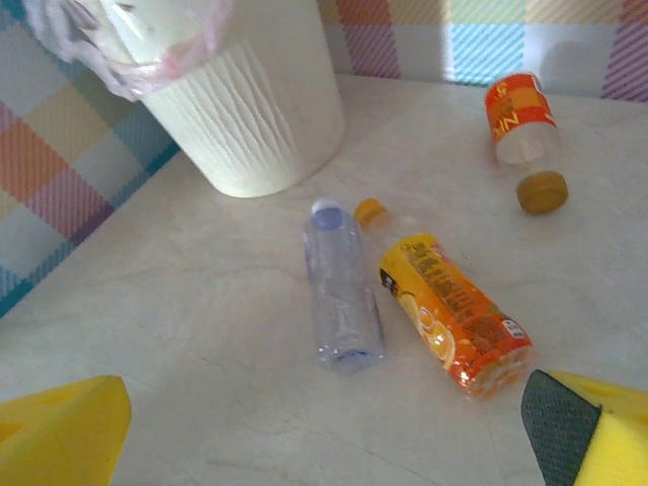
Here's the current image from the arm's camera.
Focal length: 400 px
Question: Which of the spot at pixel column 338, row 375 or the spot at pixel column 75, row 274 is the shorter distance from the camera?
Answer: the spot at pixel column 338, row 375

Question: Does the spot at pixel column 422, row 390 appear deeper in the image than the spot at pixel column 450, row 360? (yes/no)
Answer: yes

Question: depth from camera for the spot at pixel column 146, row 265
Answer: around 52.2 cm

